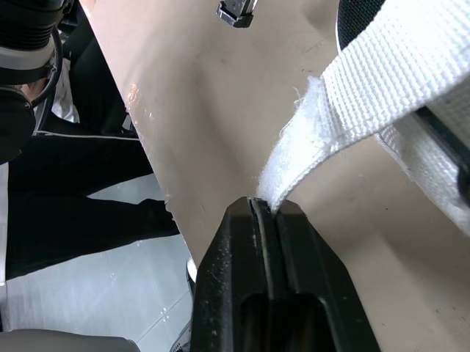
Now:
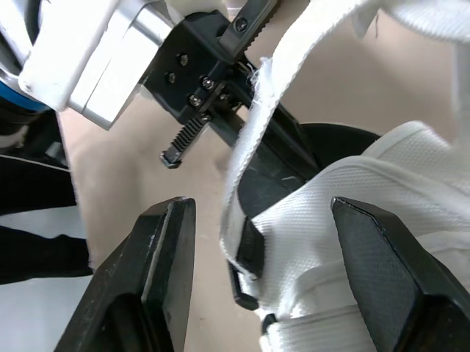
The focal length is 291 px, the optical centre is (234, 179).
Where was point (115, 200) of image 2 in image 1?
[183, 124]
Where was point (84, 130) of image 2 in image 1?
[132, 60]
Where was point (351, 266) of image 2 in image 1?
on the gripper
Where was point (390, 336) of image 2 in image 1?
on the gripper
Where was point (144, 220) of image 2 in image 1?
on the gripper
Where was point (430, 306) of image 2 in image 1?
on the gripper
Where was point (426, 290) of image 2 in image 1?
on the gripper
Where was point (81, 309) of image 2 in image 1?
on the gripper
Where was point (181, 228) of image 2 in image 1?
on the gripper
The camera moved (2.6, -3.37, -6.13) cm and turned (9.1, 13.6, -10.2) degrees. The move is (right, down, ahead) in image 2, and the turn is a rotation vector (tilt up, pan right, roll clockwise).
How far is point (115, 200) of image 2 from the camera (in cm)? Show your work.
Match in image 1: (183, 124)
Lens distortion: small
With the camera's turn undone = (183, 124) rotated by (-9.1, -13.6, 10.2) degrees = (117, 154)
Disparity in y = 154 - 200 = -46 px
Pixels from centre = 154 - 179 = -25 px
Depth = (focal length × move down - pixels from centre × move ahead) / disparity = (291 × (-3.37) - (-25) × (-6.13)) / (-46) = (-980.67 - 153.25) / (-46) = -1133.92 / (-46) = 24.7 cm
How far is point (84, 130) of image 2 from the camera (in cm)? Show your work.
Match in image 1: (132, 60)
Lens distortion: small
With the camera's turn undone = (132, 60) rotated by (-9.1, -13.6, 10.2) degrees = (76, 78)
Disparity in y = 78 - 130 = -52 px
Pixels from centre = 78 - 179 = -101 px
Depth = (focal length × move down - pixels from centre × move ahead) / disparity = (291 × (-3.37) - (-101) × (-6.13)) / (-52) = (-980.67 - 619.13) / (-52) = -1599.8 / (-52) = 30.8 cm
